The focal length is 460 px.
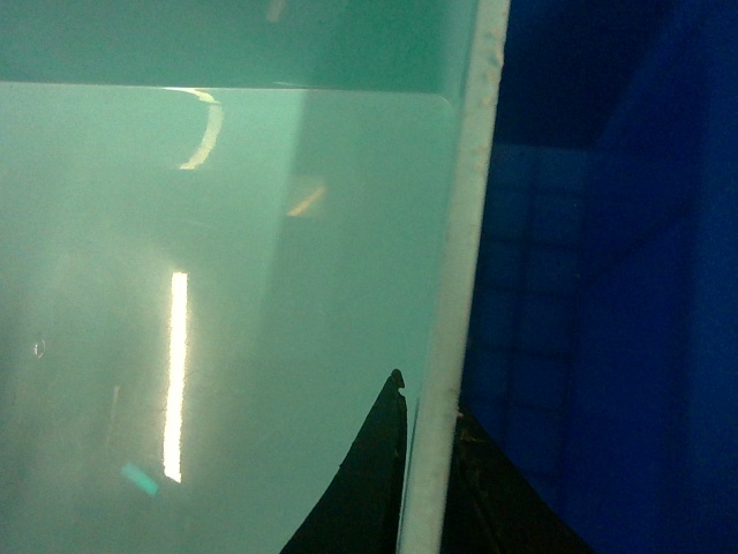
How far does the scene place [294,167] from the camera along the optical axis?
0.16 metres

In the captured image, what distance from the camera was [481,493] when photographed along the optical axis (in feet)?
0.23

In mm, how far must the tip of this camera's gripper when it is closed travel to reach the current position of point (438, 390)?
22

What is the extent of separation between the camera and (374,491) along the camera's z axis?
6.8cm

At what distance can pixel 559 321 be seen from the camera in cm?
24.5

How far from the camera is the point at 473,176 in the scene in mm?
65

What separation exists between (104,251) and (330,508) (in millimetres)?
147

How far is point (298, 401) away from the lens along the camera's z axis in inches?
6.10

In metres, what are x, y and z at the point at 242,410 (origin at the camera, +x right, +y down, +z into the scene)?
(-0.045, 0.042, 0.156)

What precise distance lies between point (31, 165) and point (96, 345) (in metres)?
0.08

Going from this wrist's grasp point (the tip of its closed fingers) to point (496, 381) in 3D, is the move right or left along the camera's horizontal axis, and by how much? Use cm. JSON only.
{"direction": "right", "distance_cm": 5.3}

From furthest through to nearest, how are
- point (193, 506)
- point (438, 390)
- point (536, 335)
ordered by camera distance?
point (536, 335) → point (193, 506) → point (438, 390)

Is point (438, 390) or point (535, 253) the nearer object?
point (438, 390)

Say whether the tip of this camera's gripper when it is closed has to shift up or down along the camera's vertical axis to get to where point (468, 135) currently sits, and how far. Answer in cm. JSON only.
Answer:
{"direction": "up", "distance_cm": 4.4}

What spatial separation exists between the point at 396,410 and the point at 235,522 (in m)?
0.10

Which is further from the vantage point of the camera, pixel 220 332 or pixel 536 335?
pixel 536 335

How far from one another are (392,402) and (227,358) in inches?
3.64

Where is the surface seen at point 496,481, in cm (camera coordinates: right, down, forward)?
(1.8, 3.0, 7.1)

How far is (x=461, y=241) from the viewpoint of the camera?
0.223 ft

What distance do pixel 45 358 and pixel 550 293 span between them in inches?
9.05

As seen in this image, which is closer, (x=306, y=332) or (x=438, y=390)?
(x=438, y=390)

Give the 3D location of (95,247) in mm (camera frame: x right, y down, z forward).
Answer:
(-104, -14, 171)

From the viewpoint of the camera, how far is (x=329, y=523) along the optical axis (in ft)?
0.21

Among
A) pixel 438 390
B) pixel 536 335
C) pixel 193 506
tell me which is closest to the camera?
pixel 438 390

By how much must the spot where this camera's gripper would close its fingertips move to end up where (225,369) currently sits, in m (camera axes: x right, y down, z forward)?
(-0.061, 0.006, 0.057)

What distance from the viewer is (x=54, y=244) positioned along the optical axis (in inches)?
6.83

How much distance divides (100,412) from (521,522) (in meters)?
0.15
